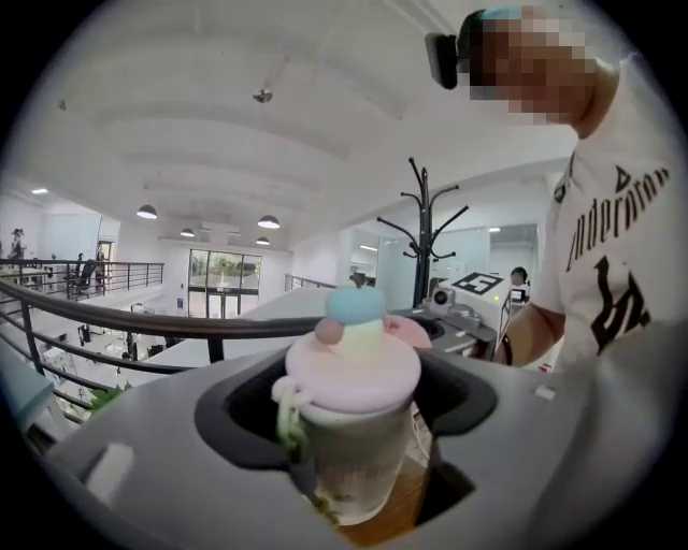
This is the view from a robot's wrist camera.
### Can you tell how far pixel 272,294 is from the camera? Give it in metres. Return JSON.
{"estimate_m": 6.36}

### Can you tell how far pixel 300,160 is from the camera? Give it in metres. Return JSON.
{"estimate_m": 2.93}

### Can you tell how far pixel 317,150 is from the camera? Give it in metres. Return JSON.
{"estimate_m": 2.69}

### Can you tell how far pixel 312,373 is from the camera? Give it in metres. Return JSON.
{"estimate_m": 0.08}

### Can you tell how far pixel 424,178 is from the camera? Give it in metres. Return JSON.
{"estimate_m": 0.61}

### Can you tell how far pixel 277,141 is from the camera? Give it in metres. Return JSON.
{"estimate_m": 2.38}

### Kindly provide the distance between pixel 272,294 and pixel 317,150. Give it in metres. Return JSON.
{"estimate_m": 5.54}

### How much is the distance from pixel 312,373 to pixel 229,227? Give it in metres. Return JSON.
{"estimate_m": 6.50}

